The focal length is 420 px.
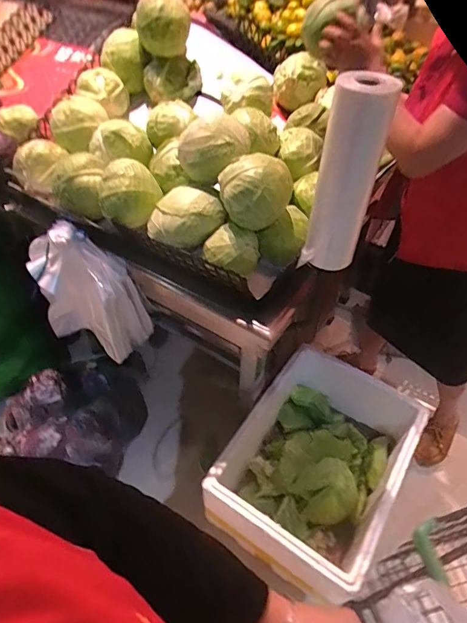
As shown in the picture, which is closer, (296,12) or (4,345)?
(296,12)

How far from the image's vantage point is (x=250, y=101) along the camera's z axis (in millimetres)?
1057

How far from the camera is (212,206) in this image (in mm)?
899

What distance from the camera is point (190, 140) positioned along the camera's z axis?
871 mm

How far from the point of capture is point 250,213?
0.857 meters

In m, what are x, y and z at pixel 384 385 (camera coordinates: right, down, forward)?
(0.537, 0.265, 1.495)

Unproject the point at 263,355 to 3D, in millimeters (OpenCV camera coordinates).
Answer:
(90, 133, 1252)

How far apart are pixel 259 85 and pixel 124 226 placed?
489 mm

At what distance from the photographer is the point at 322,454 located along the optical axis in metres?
1.364

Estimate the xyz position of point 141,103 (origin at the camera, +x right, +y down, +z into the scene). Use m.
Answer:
(-0.265, -0.601, 1.192)

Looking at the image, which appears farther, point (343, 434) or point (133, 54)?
point (343, 434)

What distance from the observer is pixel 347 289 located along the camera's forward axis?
1.926 meters

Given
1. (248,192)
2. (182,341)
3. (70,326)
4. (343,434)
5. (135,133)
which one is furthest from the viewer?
(182,341)

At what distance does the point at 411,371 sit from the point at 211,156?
1.239m

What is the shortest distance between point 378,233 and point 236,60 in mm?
931

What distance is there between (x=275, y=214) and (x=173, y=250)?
0.245m

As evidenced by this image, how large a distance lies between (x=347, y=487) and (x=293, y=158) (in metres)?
0.954

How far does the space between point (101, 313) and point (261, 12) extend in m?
1.055

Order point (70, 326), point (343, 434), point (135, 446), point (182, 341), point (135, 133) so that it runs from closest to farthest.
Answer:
point (135, 133) < point (70, 326) < point (343, 434) < point (135, 446) < point (182, 341)

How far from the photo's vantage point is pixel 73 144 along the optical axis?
1.132 meters

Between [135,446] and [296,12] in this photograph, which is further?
[135,446]

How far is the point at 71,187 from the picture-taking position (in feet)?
3.309

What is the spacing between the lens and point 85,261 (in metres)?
1.044
